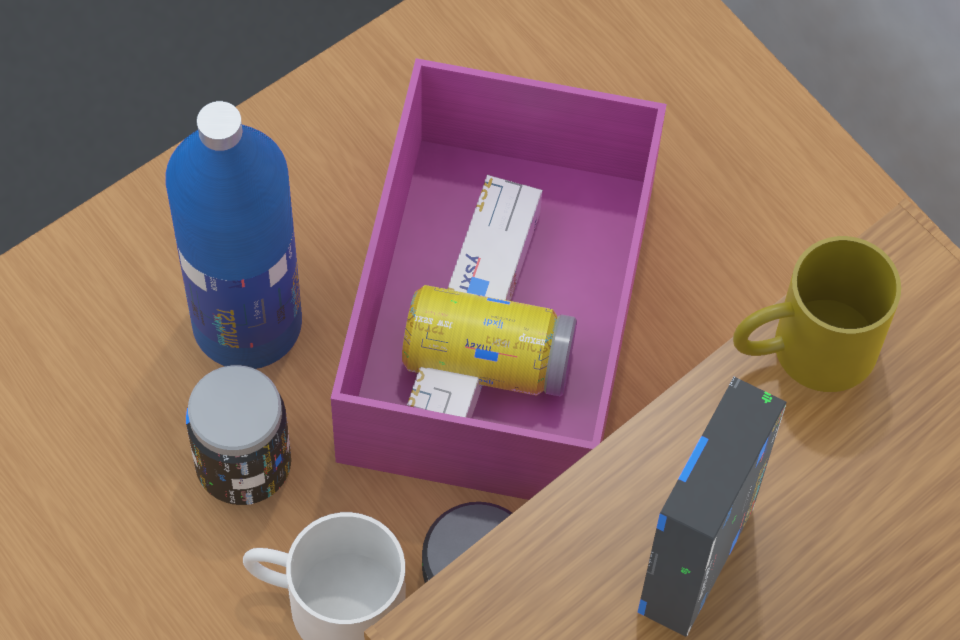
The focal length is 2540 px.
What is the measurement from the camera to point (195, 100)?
293.1cm

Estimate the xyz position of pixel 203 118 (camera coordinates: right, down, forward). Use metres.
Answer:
(-0.190, -0.139, 1.744)

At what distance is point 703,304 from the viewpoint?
80.21 inches

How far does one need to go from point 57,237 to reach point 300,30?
97.2 cm

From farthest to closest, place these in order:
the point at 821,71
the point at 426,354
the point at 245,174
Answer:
1. the point at 821,71
2. the point at 426,354
3. the point at 245,174

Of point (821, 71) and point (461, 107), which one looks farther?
point (821, 71)

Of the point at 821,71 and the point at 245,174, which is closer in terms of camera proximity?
the point at 245,174

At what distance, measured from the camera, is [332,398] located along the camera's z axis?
1.863 metres

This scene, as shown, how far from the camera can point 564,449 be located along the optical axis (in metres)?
1.860

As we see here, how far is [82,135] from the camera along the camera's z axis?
2907 mm

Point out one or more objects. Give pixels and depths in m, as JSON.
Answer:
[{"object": "mug", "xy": [337, 575], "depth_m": 1.925}, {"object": "box", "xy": [709, 505], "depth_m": 1.469}]

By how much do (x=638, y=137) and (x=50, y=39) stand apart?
1.146 m

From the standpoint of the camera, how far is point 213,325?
6.373 feet

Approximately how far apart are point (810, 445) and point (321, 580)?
1.428 feet

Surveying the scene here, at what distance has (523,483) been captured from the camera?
1.932 metres

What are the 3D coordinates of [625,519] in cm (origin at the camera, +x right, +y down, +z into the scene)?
(9.4, 13.0, 164.8)

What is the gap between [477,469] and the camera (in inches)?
75.83

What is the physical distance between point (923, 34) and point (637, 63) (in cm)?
27.6
